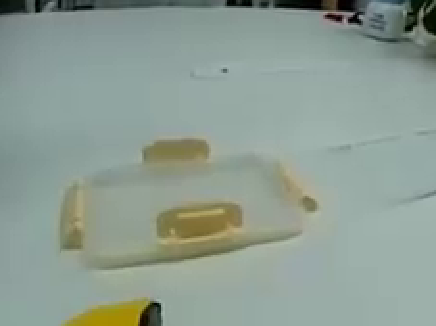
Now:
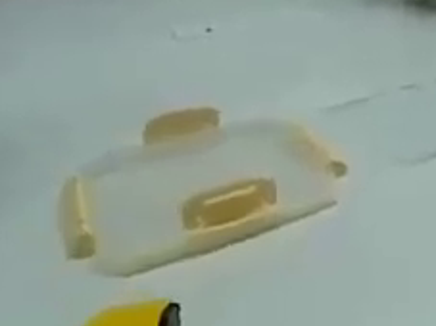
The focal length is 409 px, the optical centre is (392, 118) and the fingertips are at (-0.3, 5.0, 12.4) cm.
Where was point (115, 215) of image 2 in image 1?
[105, 219]
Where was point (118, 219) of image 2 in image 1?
[107, 222]
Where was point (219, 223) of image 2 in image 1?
[190, 237]
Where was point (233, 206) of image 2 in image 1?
[202, 223]
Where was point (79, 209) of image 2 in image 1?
[76, 210]
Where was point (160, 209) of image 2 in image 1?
[144, 219]
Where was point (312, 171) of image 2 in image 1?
[285, 204]
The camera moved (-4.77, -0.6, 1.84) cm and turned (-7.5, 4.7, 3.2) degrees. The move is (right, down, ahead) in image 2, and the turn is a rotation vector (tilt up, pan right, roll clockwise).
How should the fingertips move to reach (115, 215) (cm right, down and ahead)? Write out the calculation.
Same point in image 1: (105, 219)
Lens distortion: too large to triangulate
Estimated depth ≈ 21.1 cm
Right of the camera ≈ -17.7 cm
Down from the camera ≈ 6.2 cm
Offset = (right, down, depth) − fingertips = (-17.7, 6.2, 21.1) − (-0.3, 5.0, 12.4) = (-17.4, 1.2, 8.7) cm
Between the fingers? no
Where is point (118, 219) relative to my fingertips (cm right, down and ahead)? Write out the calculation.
Same point in image 1: (107, 222)
Lens distortion: too large to triangulate
Estimated depth ≈ 20.9 cm
Right of the camera ≈ -17.3 cm
Down from the camera ≈ 6.4 cm
Offset = (right, down, depth) − fingertips = (-17.3, 6.4, 20.9) − (-0.3, 5.0, 12.4) = (-17.0, 1.4, 8.5) cm
Between the fingers? no
